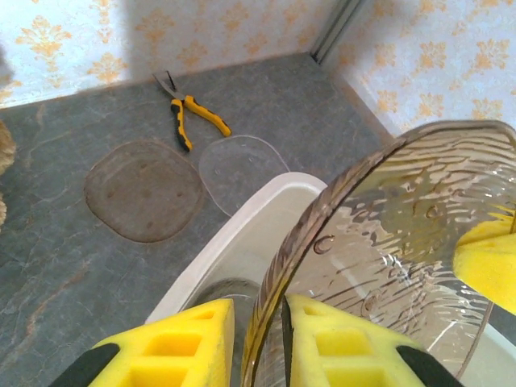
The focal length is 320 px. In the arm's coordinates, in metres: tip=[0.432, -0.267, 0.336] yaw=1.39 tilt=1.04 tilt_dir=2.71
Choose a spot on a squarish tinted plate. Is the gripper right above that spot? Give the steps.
Squarish tinted plate: pixel (146, 192)
Where the gripper would land: (258, 311)
Error right in the image ≈ -0.040 m
Error up in the image ≈ 0.206 m
Image right, in the arm's axes = (cos(yaw), sin(yaw)) = (cos(1.39), sin(1.39)) = (0.180, 0.984)
Image up, in the arm's axes = (-sin(yaw), cos(yaw)) = (-0.984, 0.180)
Move = error right * image right + error up * image up = -0.040 * (0.180, 0.984) + 0.206 * (-0.984, 0.180) = (-0.210, -0.002) m
Target = tip + move = (0.432, -0.267) + (-0.210, -0.002) = (0.222, -0.269) m
Length of the move = sqrt((-0.210)^2 + (-0.002)^2) = 0.210 m
Lined up (within 0.02 m)? 0.210 >= 0.02, so no
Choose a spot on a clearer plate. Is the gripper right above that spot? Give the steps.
Clearer plate: pixel (242, 165)
Where the gripper would land: (258, 311)
Error right in the image ≈ 0.097 m, ignoring height (the point only appears left of the landing spot because of the viewpoint)
Error up in the image ≈ 0.283 m
Image right, in the arm's axes = (cos(yaw), sin(yaw)) = (cos(1.39), sin(1.39)) = (0.180, 0.984)
Image up, in the arm's axes = (-sin(yaw), cos(yaw)) = (-0.984, 0.180)
Move = error right * image right + error up * image up = 0.097 * (0.180, 0.984) + 0.283 * (-0.984, 0.180) = (-0.261, 0.146) m
Target = tip + move = (0.432, -0.267) + (-0.261, 0.146) = (0.171, -0.121) m
Length of the move = sqrt((-0.261)^2 + 0.146^2) = 0.299 m
Lined up (within 0.02 m)? 0.299 >= 0.02, so no
